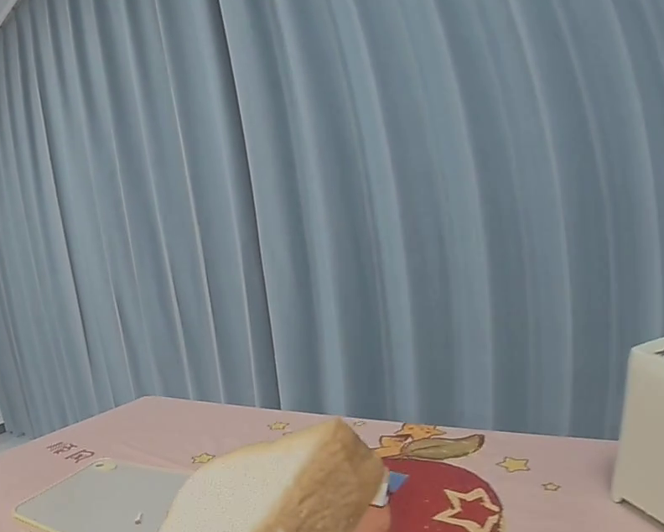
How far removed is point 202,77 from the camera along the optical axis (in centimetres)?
140.7

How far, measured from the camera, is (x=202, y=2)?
1.36m

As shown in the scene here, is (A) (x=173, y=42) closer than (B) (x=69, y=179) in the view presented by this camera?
Yes

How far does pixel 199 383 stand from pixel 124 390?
1.849 feet

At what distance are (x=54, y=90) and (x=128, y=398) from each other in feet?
5.29

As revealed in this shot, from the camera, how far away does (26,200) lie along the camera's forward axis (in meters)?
2.14

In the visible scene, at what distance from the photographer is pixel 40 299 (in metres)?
2.19

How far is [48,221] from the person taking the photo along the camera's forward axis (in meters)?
2.03

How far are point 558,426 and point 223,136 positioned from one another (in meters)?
1.23

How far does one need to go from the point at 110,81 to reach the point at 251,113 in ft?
2.61

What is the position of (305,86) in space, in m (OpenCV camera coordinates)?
(-0.055, -0.501, 1.234)

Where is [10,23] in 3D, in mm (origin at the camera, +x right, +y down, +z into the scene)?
(-1771, -1608, 2077)

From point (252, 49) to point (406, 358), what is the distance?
99.9cm

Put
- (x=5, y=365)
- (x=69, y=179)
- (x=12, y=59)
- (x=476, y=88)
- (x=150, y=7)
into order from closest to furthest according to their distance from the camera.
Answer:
1. (x=476, y=88)
2. (x=150, y=7)
3. (x=69, y=179)
4. (x=12, y=59)
5. (x=5, y=365)

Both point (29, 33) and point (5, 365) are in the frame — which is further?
point (5, 365)

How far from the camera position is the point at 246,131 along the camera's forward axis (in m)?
1.32

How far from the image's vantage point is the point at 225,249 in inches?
56.00

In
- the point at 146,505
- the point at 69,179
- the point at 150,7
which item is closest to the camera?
the point at 146,505

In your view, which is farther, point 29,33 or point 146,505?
point 29,33

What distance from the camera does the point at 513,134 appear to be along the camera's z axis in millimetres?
1020

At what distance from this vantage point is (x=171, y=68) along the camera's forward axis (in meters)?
1.44

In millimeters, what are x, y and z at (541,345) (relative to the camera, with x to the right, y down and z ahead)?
(494, 163, 1016)

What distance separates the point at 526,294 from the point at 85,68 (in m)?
1.94
